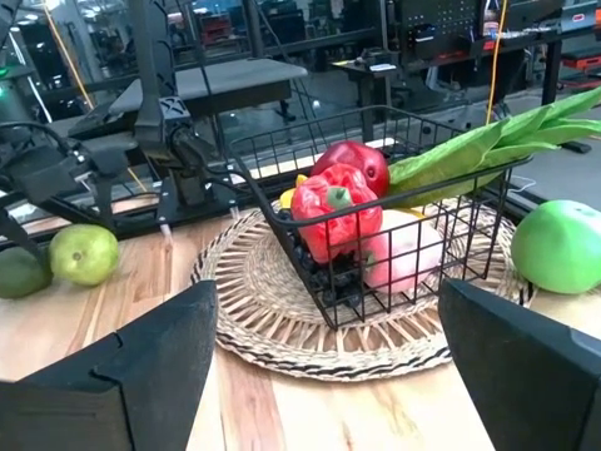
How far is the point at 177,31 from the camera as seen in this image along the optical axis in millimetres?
562

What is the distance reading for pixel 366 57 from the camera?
2442 millimetres

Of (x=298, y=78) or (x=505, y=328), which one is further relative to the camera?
(x=298, y=78)

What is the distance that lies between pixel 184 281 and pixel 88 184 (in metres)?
0.16

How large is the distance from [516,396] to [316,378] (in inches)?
10.40

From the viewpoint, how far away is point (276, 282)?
1.453 feet

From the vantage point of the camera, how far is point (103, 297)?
0.47 m

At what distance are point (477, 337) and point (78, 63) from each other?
3.88 m

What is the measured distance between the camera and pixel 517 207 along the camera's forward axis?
48.0 centimetres

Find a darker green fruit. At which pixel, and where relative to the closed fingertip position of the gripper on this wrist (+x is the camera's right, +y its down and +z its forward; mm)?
(13, 272), offset (-353, 38, 368)

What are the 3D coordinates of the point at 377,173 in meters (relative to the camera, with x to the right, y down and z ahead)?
(0.076, -0.051, 0.401)

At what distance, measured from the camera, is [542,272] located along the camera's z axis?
35.2cm

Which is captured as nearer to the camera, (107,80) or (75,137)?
(75,137)

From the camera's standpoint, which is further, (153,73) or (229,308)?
(153,73)

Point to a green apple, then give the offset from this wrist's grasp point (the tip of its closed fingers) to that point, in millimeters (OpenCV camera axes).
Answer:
[565, 244], offset (212, -2, 229)

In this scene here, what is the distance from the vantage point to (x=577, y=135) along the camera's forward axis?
285 mm

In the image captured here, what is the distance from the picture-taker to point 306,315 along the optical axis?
386mm

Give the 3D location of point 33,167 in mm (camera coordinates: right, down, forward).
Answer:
(-264, -57, 394)

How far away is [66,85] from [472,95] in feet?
11.15
